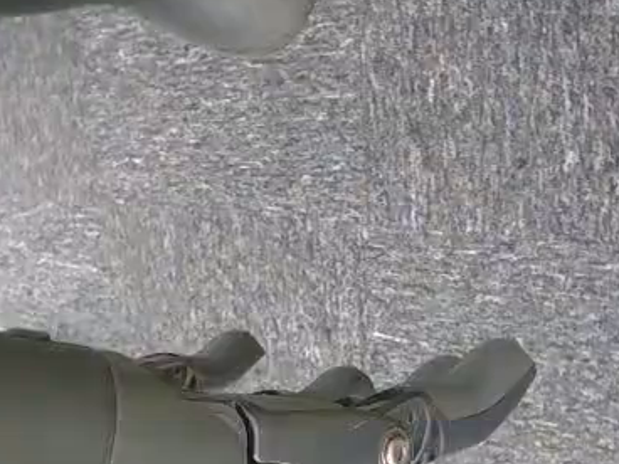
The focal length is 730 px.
[request] Please identify which of the spot at x=476, y=301 and the spot at x=61, y=100 is nearest the camera.
[reply] spot at x=476, y=301
[request] Please identify which of the spot at x=222, y=303 and the spot at x=76, y=205 is nearest the camera.
[reply] spot at x=222, y=303
[request] Please identify which of the spot at x=157, y=224 and the spot at x=542, y=290 is nearest the camera.
[reply] spot at x=542, y=290
[request] How far away does the spot at x=54, y=147 sit from the point where this was shot? Give it in inches.
[reply] 43.2
[request] How distant is the spot at x=157, y=224 from the spot at x=54, y=147? Give it in inches.
[reply] 9.5
[request] Measure the spot at x=476, y=301 to the spot at x=542, y=290, straight line. Give it in inches.
[reply] 2.7
